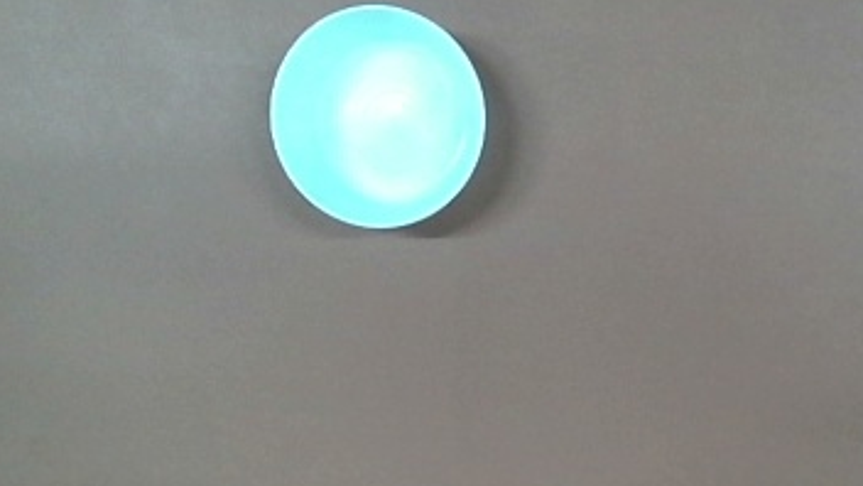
What does the light blue bowl measure across in mm? Format: JSON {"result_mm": 122}
How far is the light blue bowl from me, looking through this camera in mm? Format: JSON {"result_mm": 555}
